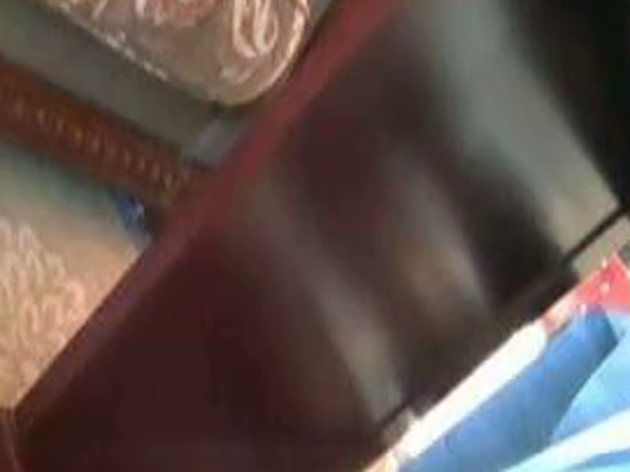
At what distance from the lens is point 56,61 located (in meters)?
0.954

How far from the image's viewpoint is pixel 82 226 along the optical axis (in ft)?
3.894

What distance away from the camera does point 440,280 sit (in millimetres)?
1102

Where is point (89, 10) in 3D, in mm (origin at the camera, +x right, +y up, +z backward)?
(-246, 186, -819)

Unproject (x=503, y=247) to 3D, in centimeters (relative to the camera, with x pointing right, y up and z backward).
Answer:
(26.2, -1.6, -117.6)

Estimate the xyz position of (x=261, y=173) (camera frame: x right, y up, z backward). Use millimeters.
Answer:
(-47, 40, -657)

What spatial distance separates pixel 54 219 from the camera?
44.23 inches

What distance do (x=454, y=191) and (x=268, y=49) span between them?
32.2cm

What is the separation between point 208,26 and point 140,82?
13.9cm

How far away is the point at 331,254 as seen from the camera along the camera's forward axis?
79.9 cm

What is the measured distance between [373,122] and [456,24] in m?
0.089

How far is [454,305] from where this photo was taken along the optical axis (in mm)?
1232

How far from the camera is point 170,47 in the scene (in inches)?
37.16

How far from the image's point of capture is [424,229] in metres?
0.948

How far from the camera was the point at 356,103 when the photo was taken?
0.679m
